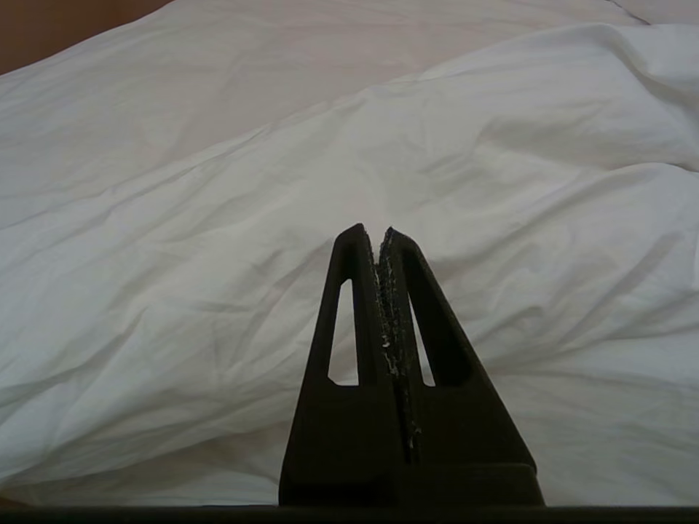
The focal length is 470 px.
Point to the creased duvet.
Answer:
[240, 217]

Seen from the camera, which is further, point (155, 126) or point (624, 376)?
point (155, 126)

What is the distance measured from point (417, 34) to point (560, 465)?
783 millimetres

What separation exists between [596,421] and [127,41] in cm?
96.6

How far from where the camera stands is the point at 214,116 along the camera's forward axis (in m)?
0.597

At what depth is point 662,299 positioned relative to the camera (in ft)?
1.019

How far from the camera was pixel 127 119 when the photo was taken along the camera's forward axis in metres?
0.590

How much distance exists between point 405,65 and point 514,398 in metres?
0.570

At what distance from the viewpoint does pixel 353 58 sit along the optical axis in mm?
788

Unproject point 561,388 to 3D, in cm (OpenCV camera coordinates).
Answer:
(16.8, 10.0, 37.5)

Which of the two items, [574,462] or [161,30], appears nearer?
[574,462]

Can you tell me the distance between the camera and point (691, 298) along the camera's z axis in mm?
319

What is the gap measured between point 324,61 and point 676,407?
2.202 ft

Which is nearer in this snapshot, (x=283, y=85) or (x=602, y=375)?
(x=602, y=375)

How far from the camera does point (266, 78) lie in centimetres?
71.5

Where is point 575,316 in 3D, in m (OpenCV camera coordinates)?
(0.145, 0.035, 0.303)

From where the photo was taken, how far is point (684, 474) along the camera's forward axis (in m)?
0.409

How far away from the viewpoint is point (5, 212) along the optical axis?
434mm
